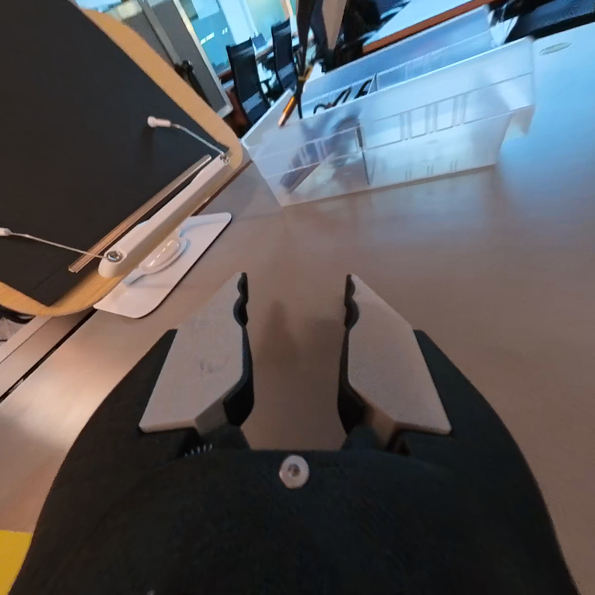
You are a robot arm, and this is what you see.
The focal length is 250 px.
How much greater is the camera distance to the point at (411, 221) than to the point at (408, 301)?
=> 2.3 inches more distance.
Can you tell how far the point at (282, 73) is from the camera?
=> About 124.3 inches.
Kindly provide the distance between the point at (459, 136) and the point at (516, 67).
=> Approximately 2.3 inches.
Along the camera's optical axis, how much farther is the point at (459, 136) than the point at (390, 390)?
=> Around 7.3 inches deeper.
